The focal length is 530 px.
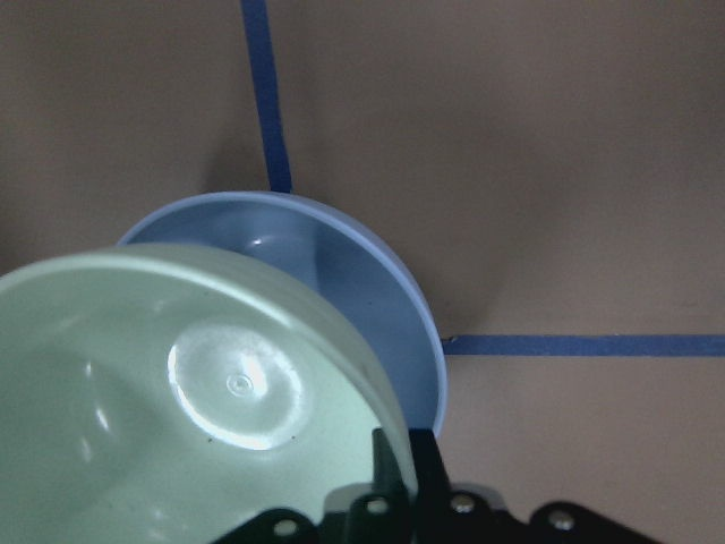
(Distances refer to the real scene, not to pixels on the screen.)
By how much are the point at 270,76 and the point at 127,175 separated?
82 millimetres

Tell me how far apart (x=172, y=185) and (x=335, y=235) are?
0.255 feet

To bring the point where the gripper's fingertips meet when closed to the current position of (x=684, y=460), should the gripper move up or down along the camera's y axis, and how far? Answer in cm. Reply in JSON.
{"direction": "down", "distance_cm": 2.5}

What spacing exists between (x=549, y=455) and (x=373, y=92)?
179 mm

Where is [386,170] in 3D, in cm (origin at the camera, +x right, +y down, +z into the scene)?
(0.9, -4.1, 21.2)

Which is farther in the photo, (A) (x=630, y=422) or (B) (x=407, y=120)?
(A) (x=630, y=422)

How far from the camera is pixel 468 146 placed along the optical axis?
20.3 centimetres

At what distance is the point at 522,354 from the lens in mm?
228

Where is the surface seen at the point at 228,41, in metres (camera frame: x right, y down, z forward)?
(-0.054, -0.091, 0.207)

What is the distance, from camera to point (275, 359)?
18.9cm

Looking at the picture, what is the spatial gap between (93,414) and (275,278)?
83 millimetres

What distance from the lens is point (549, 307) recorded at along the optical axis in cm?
21.9

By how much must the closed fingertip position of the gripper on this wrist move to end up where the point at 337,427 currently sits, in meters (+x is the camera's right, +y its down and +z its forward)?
(-0.021, -0.003, 0.023)

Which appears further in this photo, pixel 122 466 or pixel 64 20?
pixel 64 20

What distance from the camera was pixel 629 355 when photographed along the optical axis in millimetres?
219

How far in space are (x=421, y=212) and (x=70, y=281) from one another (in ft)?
0.427

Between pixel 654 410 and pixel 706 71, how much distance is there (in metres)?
0.136

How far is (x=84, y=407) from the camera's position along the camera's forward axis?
17.0 centimetres

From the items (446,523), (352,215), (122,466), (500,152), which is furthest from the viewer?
(352,215)

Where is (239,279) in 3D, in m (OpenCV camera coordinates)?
(-0.031, 0.002, 0.129)

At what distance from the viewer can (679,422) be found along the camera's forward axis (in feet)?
0.737

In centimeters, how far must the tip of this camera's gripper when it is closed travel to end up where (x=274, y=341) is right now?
6.1

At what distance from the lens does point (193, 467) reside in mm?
190

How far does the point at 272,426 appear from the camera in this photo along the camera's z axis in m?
0.196

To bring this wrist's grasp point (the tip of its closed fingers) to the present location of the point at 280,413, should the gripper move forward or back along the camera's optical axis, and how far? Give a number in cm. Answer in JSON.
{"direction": "forward", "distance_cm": 3.4}

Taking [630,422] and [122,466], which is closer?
[122,466]

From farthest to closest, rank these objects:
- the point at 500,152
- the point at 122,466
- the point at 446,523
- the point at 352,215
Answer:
1. the point at 352,215
2. the point at 500,152
3. the point at 122,466
4. the point at 446,523
